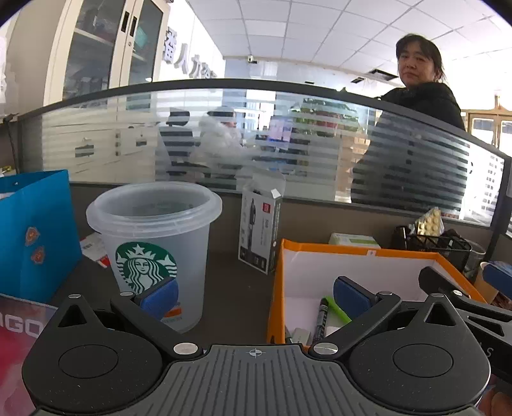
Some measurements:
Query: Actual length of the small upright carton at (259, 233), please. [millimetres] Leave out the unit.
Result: 182
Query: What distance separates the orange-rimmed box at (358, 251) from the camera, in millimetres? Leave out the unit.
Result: 334
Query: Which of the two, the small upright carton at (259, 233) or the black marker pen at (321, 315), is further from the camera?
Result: small upright carton
